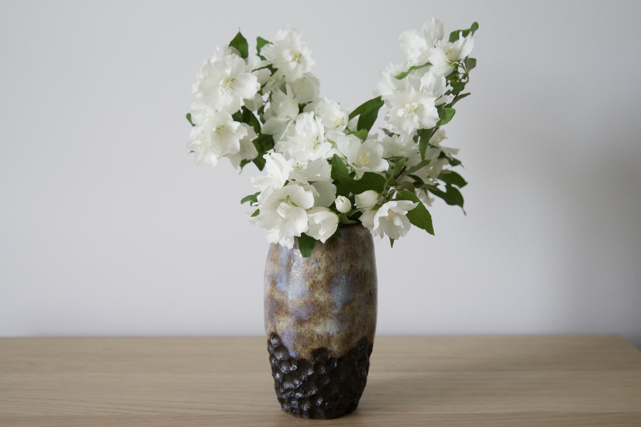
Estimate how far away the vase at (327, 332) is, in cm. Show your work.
Opposite edges: (340, 228), (340, 416)
Actual span: about 18.7 cm
Apparent span = 416 - 228 = 188 px
Focal length: about 870 px
Distance from the camera = focal length * actual span / apparent span = 870 * 18.7 / 188 = 86.5 cm
